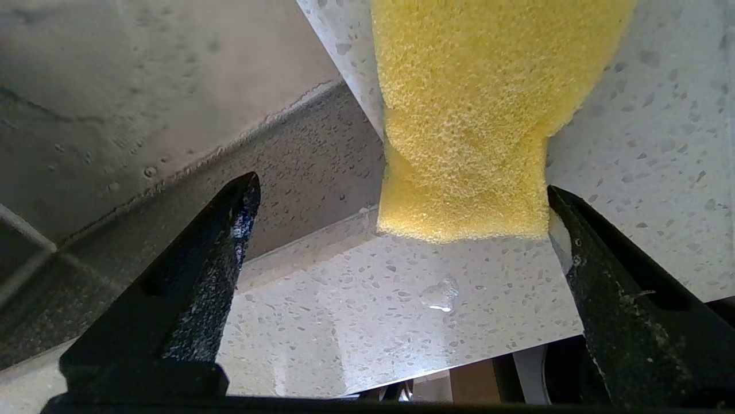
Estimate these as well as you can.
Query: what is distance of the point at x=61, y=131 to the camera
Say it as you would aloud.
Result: Thirty-six centimetres
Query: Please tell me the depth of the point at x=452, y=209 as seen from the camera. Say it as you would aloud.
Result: Twelve centimetres
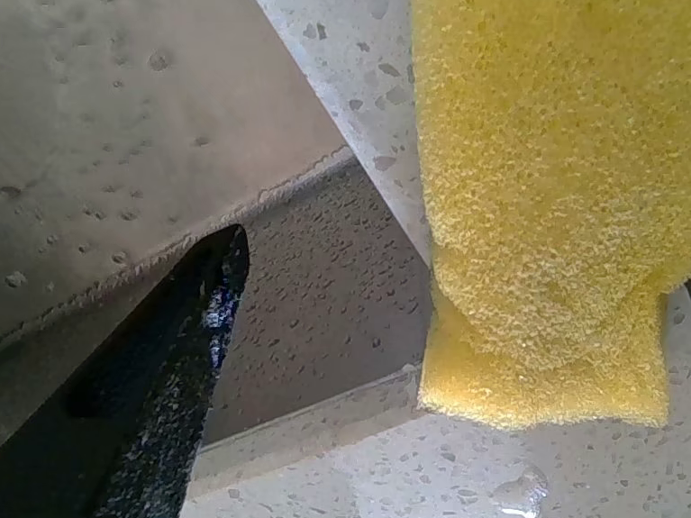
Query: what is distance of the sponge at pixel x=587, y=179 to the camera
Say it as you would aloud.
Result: Ten centimetres
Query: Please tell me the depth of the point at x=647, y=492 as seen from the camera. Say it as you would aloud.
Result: Sixteen centimetres
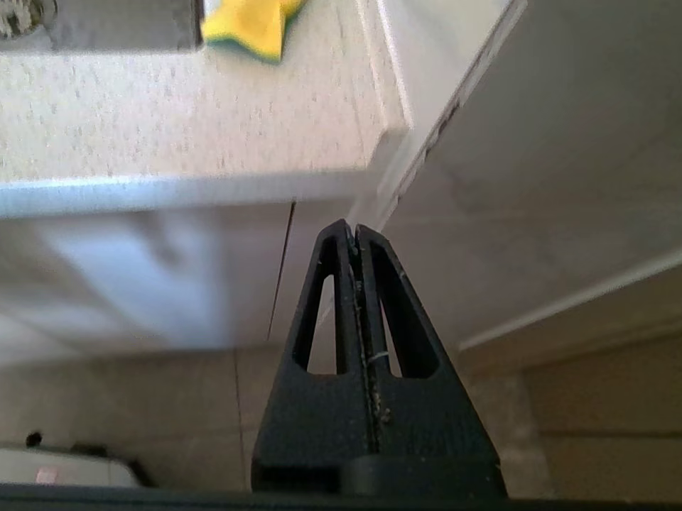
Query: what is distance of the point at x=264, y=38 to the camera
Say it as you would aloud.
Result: Thirty-two centimetres
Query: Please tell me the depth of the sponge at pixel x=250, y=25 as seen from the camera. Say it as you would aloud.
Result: Thirty-two centimetres
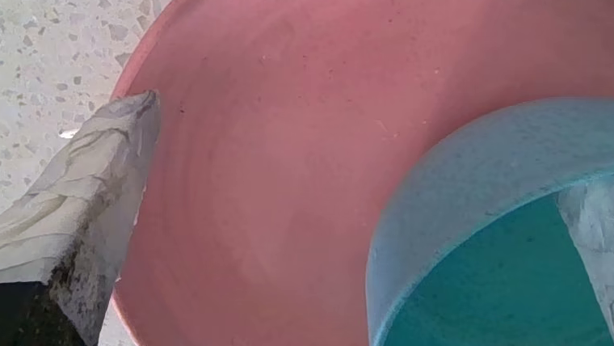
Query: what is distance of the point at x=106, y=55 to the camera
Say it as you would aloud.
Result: Fifteen centimetres
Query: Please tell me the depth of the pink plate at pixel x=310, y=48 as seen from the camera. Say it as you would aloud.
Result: Fourteen centimetres
